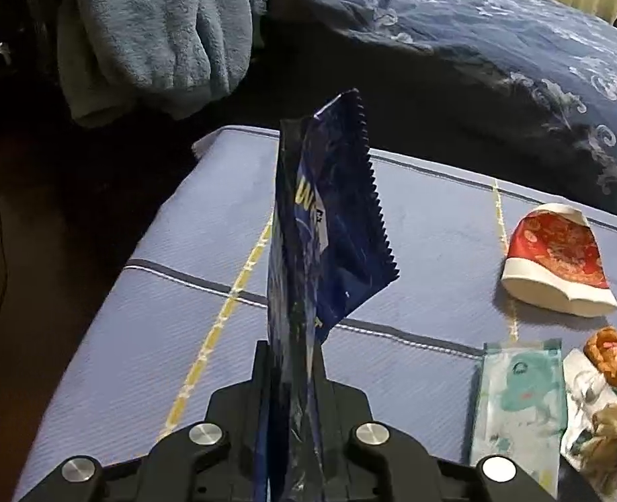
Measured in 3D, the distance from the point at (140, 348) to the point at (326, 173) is 5.0 in.
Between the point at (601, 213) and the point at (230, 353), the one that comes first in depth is the point at (230, 353).
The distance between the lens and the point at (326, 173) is 5.1 in.
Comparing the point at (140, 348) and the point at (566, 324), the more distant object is the point at (566, 324).
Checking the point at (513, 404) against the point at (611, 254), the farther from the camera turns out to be the point at (611, 254).
